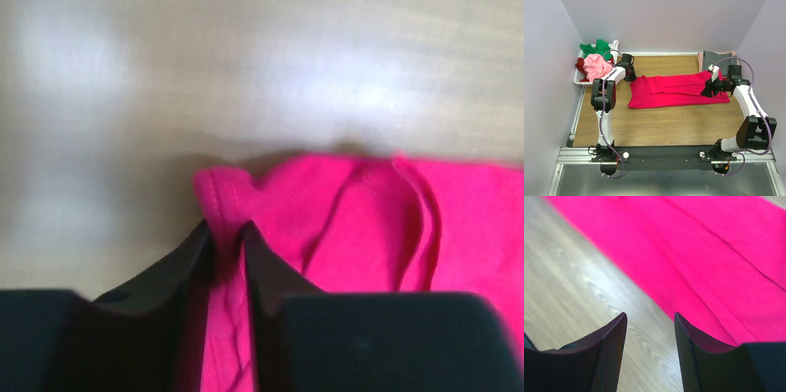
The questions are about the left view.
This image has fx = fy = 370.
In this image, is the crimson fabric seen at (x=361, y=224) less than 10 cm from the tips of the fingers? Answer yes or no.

Yes

